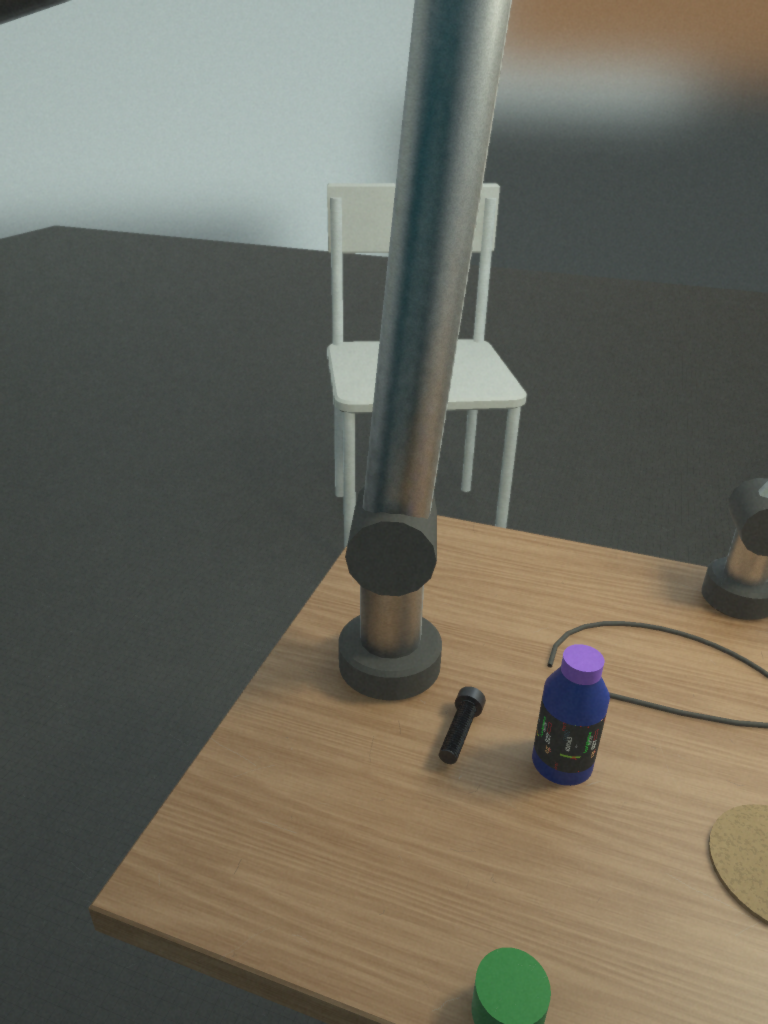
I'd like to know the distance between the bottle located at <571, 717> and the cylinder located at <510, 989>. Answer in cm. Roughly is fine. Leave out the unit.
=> 19
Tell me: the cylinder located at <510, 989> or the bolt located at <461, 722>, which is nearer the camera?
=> cylinder
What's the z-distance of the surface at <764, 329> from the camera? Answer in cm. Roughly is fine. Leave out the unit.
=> 370
